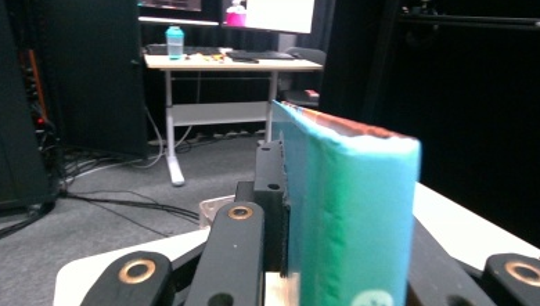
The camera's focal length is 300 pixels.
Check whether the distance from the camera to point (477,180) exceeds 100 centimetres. Yes
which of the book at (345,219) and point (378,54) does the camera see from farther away Point (378,54)
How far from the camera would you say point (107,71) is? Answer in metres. Approximately 1.672 metres
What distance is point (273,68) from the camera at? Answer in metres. Approximately 1.762 metres
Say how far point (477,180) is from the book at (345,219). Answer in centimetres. Approximately 160.8 centimetres
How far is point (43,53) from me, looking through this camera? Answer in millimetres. Approximately 1658 millimetres
